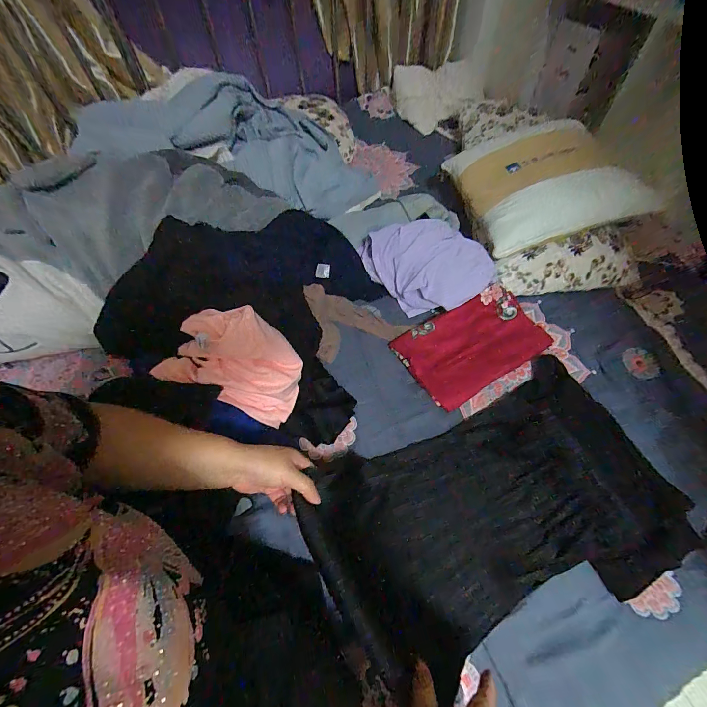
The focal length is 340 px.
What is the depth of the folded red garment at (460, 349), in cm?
68.0
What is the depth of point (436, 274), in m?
0.697
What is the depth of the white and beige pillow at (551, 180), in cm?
76.5
